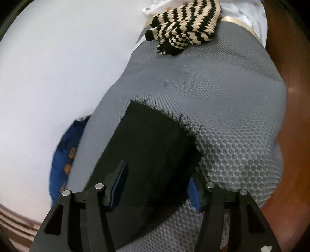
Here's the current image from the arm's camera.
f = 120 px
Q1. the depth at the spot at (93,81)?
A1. Roughly 0.491 metres.

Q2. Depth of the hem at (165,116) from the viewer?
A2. The camera is 0.161 metres from the hem at (165,116).

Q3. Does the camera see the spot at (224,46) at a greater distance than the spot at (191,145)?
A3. yes

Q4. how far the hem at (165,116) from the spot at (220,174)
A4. Looks like 0.102 metres.

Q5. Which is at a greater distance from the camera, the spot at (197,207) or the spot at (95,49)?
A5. The spot at (95,49) is more distant.

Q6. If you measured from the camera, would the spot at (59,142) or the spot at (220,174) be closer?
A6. Going with the spot at (220,174).

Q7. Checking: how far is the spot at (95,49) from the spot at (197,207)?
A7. About 0.652 metres, straight-line.

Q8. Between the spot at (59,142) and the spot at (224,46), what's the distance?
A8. Straight line: 0.777 metres.

